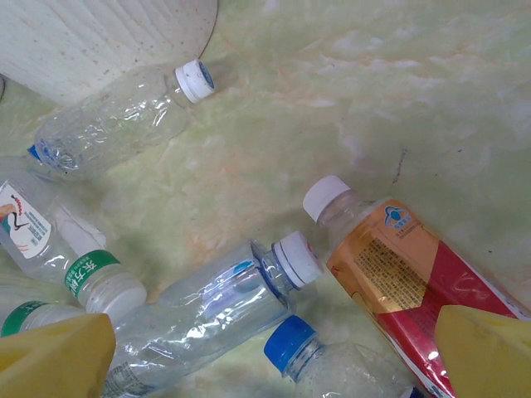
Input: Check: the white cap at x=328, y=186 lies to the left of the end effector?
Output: nope
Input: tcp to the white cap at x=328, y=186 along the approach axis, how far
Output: 11.4 centimeters
